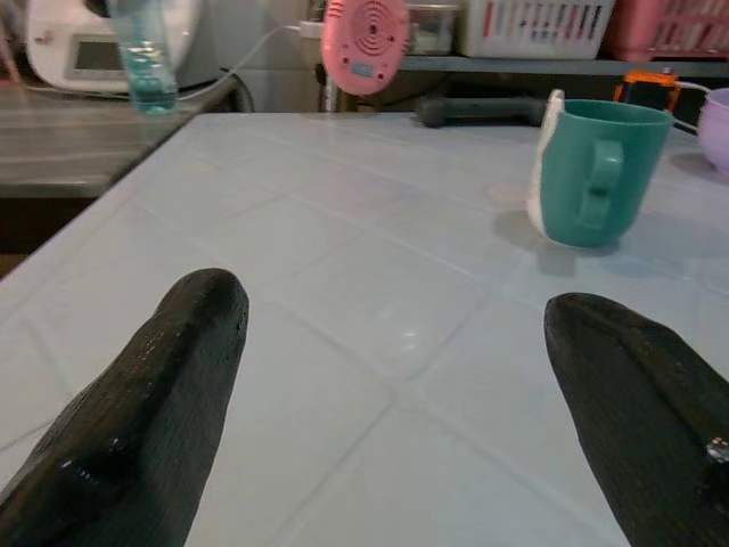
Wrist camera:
nearer the camera? the point at x=645, y=277 or the point at x=648, y=499 -> Going with the point at x=648, y=499.
How far do you reckon the point at x=191, y=309 is from the point at x=645, y=277? -> Somewhere around 30.4 cm.
Depth of the point at x=333, y=279 from the viewer? -> I'd estimate 28.4 cm.
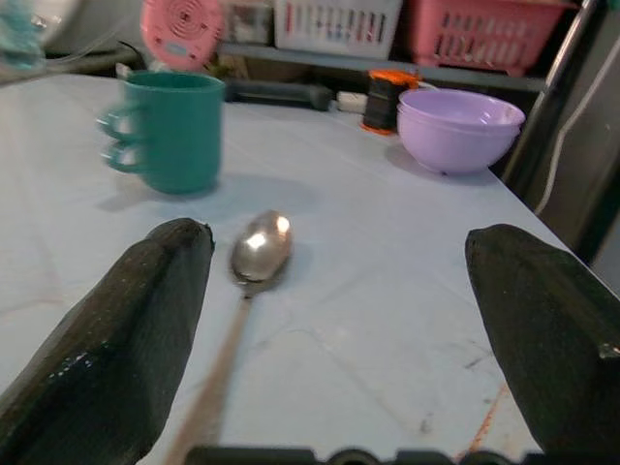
nearer the camera? the point at x=185, y=305 or the point at x=229, y=324 -> Going with the point at x=185, y=305.
How far do you reckon the point at x=229, y=324 is from the point at x=259, y=229? -> Somewhere around 7.1 cm.
Depth of the point at x=259, y=229 from the viewer? -> I'd estimate 26.0 cm.
